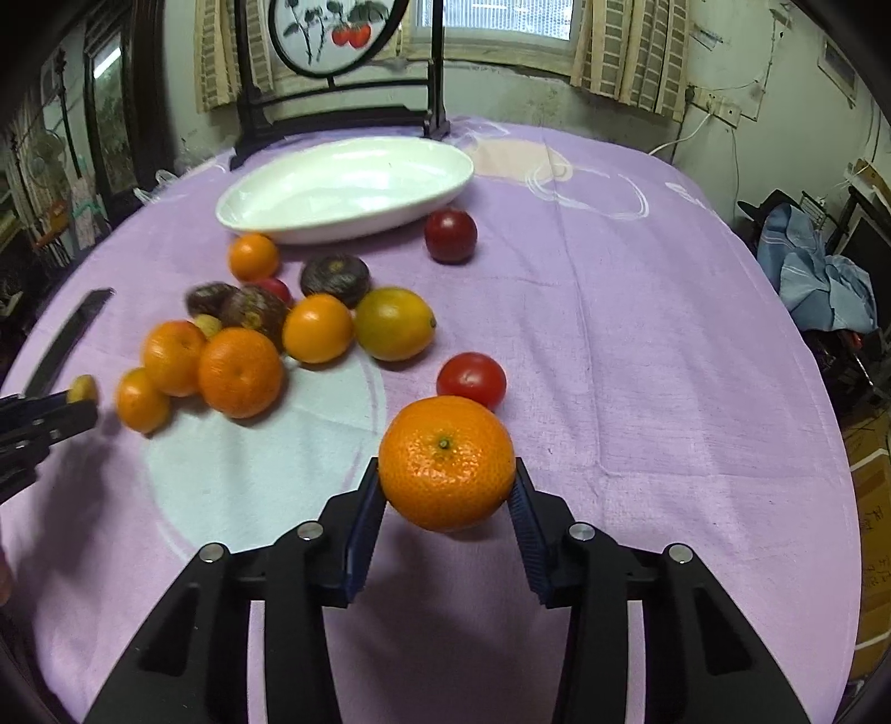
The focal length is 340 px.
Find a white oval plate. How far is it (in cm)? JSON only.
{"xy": [357, 187], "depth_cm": 31.0}
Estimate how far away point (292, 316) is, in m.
0.163
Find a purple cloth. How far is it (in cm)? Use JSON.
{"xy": [666, 400], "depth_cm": 16.5}
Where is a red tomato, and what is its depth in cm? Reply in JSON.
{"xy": [474, 375], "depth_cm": 14.3}
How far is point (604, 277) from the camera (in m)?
0.229
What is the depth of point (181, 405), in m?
0.156
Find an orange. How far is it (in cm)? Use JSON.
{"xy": [446, 463], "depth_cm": 9.4}
